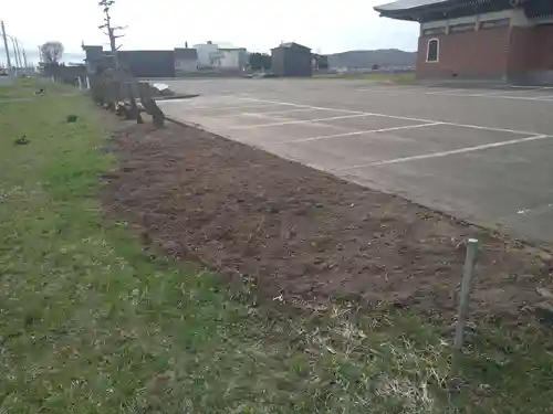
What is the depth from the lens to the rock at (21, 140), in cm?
926.6
